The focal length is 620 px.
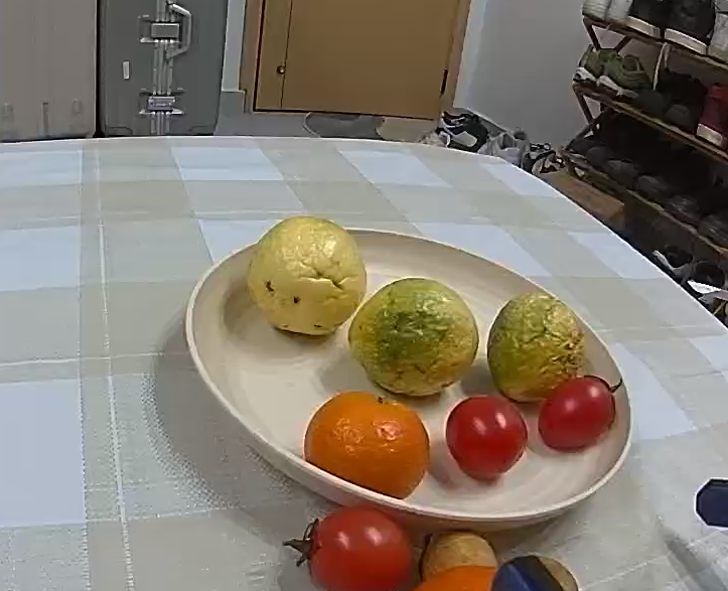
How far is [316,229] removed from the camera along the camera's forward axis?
266 mm

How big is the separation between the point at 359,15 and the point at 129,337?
2.302 m

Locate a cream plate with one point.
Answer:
(227,367)

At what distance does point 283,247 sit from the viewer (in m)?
0.258

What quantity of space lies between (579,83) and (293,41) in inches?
42.33

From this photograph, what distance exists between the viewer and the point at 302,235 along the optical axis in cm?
26.1

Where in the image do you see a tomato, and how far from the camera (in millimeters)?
(359, 554), 163 millimeters

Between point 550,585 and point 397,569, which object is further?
point 397,569

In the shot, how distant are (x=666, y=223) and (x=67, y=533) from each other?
168.4 cm

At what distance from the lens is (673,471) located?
26.3 centimetres

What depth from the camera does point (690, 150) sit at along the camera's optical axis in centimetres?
160.7

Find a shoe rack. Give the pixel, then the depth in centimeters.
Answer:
(690,77), 145.3 centimeters

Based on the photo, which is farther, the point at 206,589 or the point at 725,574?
the point at 725,574

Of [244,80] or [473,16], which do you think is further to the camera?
[473,16]

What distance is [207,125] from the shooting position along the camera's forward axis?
1709mm

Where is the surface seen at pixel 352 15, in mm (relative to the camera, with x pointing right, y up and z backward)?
(2, 1092, -2255)

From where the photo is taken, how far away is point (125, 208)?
377mm

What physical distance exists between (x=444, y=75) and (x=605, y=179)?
1148 mm

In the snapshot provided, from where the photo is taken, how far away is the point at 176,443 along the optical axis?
215mm

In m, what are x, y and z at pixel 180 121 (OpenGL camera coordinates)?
(-0.498, 0.505, -1.660)
